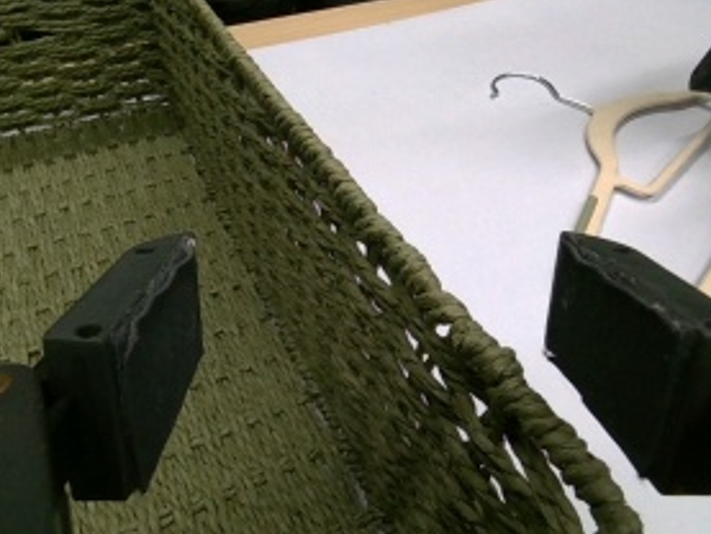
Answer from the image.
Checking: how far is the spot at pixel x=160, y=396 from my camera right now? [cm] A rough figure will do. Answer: 8
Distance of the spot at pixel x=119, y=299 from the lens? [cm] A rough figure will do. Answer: 8
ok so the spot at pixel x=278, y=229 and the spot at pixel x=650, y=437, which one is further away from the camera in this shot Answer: spot at pixel x=278, y=229
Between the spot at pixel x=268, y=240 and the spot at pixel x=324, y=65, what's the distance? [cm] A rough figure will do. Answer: 27
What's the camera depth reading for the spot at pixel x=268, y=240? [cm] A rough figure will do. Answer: 23
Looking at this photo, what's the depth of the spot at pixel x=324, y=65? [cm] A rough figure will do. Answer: 46
